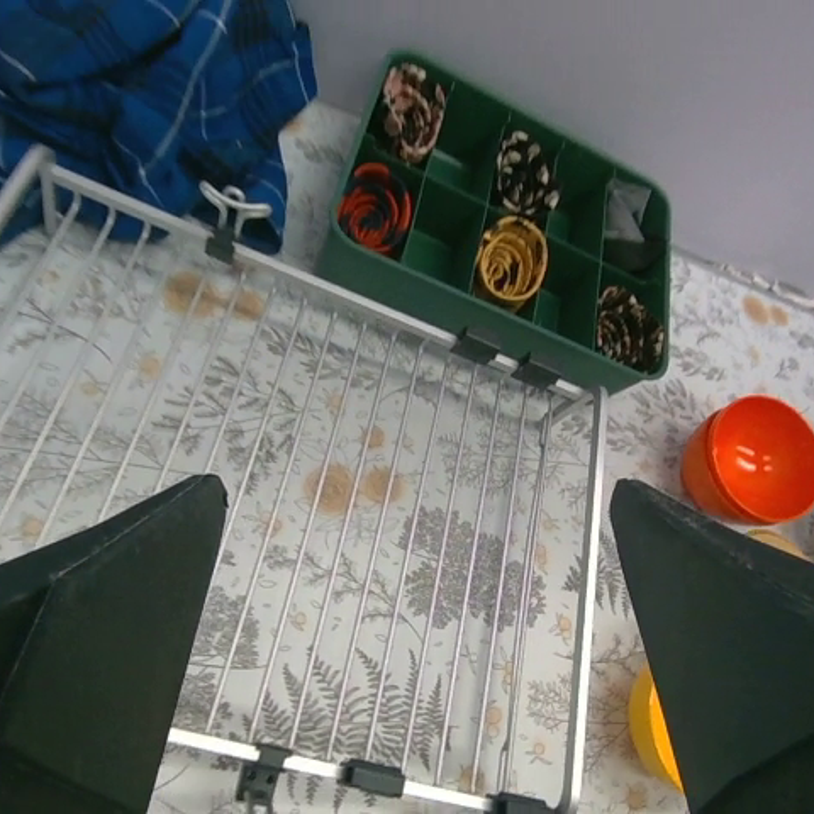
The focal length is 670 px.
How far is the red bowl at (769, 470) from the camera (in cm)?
58.2
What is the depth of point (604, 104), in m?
0.631
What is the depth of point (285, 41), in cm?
55.1
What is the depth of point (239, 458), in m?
0.469
